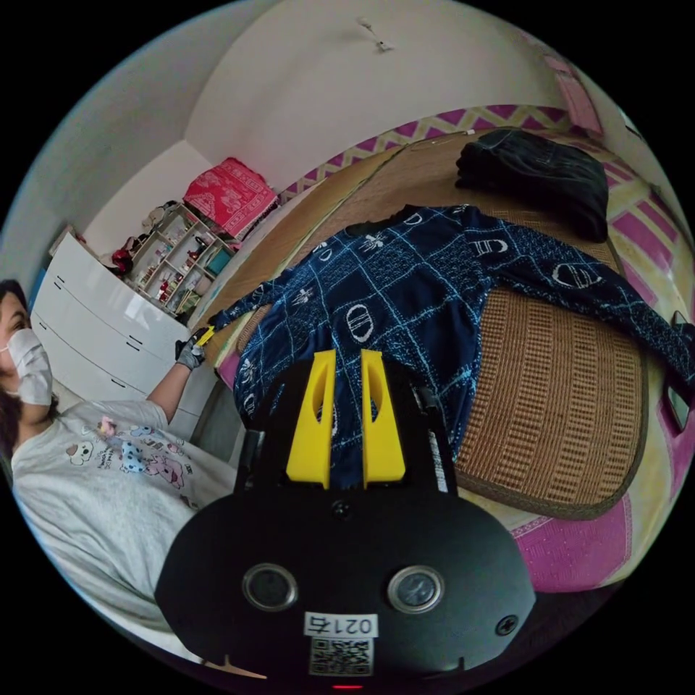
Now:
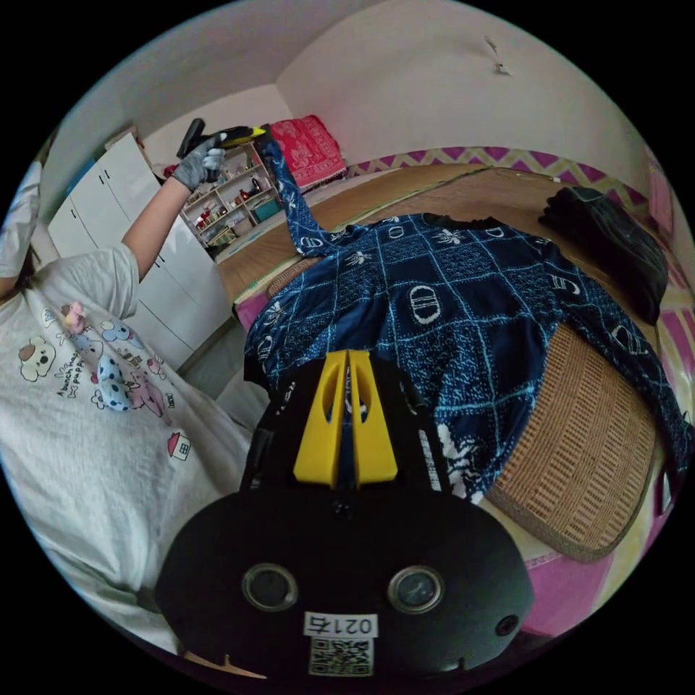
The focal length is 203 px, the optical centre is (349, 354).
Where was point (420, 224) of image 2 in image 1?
[346, 238]
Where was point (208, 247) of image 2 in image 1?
[177, 315]
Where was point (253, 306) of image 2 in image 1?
[229, 366]
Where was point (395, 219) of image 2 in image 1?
[323, 244]
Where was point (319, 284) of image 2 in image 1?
[274, 329]
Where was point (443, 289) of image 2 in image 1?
[375, 301]
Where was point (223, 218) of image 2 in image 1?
[181, 283]
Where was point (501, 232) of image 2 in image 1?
[419, 216]
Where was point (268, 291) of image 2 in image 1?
[238, 348]
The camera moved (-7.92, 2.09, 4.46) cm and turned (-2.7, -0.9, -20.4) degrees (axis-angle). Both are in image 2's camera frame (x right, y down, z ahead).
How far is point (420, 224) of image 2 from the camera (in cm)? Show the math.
In image 1: (346, 238)
Lens distortion: too large to triangulate
Depth by eye ≈ 50.8 cm
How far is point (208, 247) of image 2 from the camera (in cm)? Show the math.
In image 1: (177, 315)
Lens distortion: too large to triangulate
Depth by eye ≈ 204.3 cm
